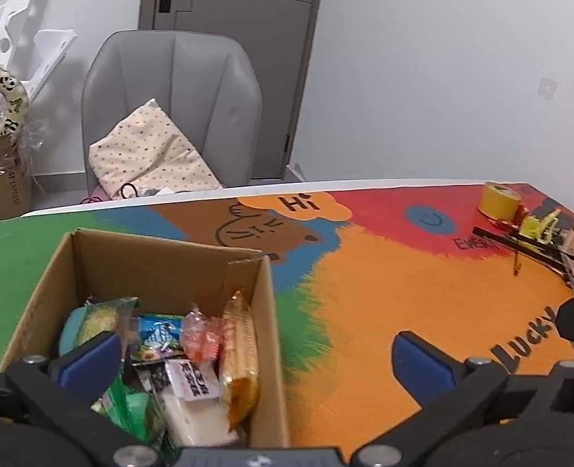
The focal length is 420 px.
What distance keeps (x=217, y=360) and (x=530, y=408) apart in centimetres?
24.3

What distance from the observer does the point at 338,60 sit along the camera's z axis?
5.960ft

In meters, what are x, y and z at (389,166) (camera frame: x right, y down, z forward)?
(0.404, -0.261, 1.597)

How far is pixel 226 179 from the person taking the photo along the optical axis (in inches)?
43.38

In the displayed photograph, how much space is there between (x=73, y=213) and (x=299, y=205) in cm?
31.9

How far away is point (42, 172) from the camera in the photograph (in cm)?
175.1

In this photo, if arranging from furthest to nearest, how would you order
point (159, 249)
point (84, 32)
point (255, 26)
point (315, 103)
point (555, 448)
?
point (315, 103)
point (255, 26)
point (84, 32)
point (159, 249)
point (555, 448)

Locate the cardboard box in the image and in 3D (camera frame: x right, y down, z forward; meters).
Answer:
[150, 254], at (-0.103, 0.016, 0.305)

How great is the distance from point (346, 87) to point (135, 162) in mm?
1149

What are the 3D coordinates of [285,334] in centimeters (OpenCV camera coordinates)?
(0.0, 9.6, 38.8)

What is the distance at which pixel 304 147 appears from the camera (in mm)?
2194

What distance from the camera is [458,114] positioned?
1.256 metres

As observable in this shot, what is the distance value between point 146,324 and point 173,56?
91.3cm

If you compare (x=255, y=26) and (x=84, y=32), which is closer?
(x=84, y=32)

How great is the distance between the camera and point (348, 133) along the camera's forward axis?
182.7 centimetres

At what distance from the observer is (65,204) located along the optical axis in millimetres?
1722

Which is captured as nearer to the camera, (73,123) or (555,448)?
(555,448)

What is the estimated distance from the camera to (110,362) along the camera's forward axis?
0.120m
